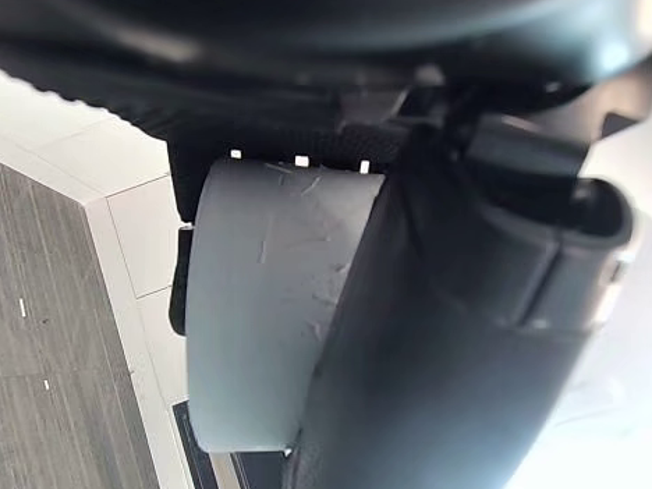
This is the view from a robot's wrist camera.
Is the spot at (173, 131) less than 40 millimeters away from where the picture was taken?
No.

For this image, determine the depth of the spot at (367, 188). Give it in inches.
Looking through the camera, the spot at (367, 188) is about 3.6 inches away.

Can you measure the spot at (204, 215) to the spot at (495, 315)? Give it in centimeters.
Taking depth into account, the spot at (204, 215) and the spot at (495, 315) are 6.0 centimeters apart.

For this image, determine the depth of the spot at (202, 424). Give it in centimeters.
Looking through the camera, the spot at (202, 424) is about 8.6 centimeters away.

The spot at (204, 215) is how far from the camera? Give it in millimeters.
The depth of the spot at (204, 215) is 87 millimeters.

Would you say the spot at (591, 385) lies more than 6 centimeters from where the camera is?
Yes.

